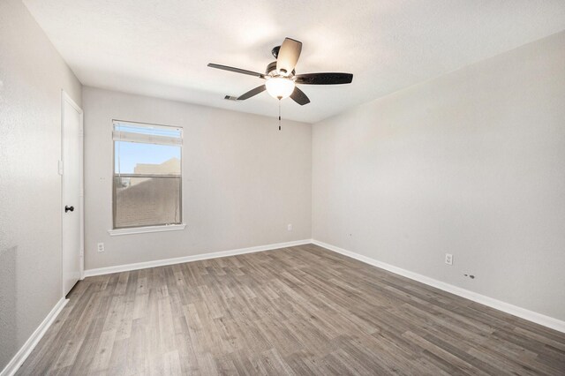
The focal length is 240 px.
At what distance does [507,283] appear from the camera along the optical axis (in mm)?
2379

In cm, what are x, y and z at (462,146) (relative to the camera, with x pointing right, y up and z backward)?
(204, 48, -272)

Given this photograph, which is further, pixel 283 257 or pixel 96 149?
pixel 283 257

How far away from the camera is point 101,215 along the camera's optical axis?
3.35m

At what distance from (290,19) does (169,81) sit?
192 cm

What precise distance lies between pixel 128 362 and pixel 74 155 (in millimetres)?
2506

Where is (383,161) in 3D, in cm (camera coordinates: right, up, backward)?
(153, 40, -363)

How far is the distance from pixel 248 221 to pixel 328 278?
1864 mm

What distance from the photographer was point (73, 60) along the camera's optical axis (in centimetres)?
255

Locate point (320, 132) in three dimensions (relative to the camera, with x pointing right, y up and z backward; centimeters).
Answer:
(77, 114, -493)

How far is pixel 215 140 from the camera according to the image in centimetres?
414

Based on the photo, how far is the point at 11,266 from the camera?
1.58 metres

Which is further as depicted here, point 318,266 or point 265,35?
point 318,266

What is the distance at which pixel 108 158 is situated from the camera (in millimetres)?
3377

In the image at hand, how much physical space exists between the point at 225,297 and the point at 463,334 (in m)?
2.27

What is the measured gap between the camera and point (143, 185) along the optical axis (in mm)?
3672

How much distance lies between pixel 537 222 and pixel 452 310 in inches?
44.4

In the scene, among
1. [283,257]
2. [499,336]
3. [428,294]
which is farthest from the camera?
[283,257]

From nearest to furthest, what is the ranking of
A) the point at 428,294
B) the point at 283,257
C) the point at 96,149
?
1. the point at 428,294
2. the point at 96,149
3. the point at 283,257

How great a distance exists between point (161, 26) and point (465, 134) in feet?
10.6

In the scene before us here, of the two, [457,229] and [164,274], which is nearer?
[457,229]

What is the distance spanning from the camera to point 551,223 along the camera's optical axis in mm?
2123

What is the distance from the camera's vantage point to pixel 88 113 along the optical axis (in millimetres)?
3254
